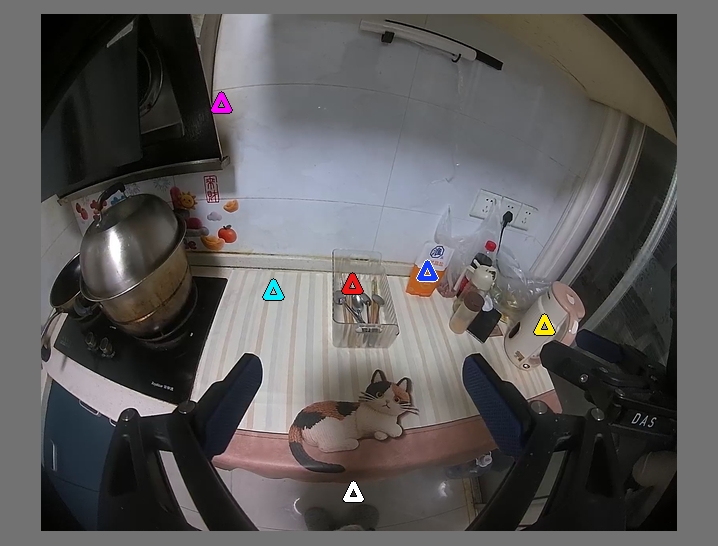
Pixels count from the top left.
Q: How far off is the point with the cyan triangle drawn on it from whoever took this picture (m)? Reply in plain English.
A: Measured from the camera, the point with the cyan triangle drawn on it is 0.668 m away.
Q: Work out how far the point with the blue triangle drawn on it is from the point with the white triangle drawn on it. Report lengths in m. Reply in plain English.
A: Measured in 3D, the distance from the point with the blue triangle drawn on it to the point with the white triangle drawn on it is 0.608 m.
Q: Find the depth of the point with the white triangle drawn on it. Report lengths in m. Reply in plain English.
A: In this image, the depth of the point with the white triangle drawn on it is roughly 0.381 m.
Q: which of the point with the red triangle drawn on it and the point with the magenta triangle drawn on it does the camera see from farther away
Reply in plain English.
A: Between the point with the red triangle drawn on it and the point with the magenta triangle drawn on it, the greater distance from the camera belongs to the point with the red triangle drawn on it.
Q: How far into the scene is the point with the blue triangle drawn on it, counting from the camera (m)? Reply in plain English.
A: The camera's distance to the point with the blue triangle drawn on it comes out to 0.684 m.
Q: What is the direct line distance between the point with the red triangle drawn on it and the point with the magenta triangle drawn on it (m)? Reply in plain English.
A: Going straight from the point with the red triangle drawn on it to the point with the magenta triangle drawn on it covers 0.632 m.
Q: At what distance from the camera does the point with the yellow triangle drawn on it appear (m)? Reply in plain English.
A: From where the picture was taken, the point with the yellow triangle drawn on it is about 0.500 m away.
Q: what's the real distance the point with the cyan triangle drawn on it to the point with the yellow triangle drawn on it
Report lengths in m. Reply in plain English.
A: The distance of the point with the cyan triangle drawn on it from the point with the yellow triangle drawn on it is about 0.758 m.
